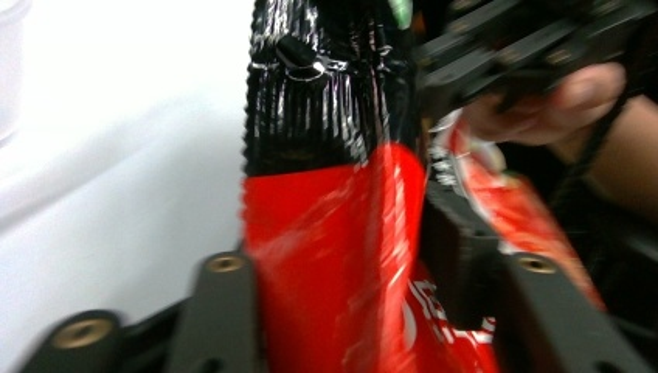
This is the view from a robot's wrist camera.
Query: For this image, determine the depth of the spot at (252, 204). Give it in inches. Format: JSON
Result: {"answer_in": 3.3}
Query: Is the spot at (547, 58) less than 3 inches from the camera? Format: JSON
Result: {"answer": false}
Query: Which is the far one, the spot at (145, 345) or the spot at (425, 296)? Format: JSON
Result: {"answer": "spot at (425, 296)"}
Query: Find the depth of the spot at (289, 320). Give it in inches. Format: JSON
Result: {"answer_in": 2.8}
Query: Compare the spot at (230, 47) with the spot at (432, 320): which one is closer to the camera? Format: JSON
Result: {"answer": "spot at (432, 320)"}
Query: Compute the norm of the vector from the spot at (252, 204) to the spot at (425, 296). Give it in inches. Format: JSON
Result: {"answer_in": 2.0}
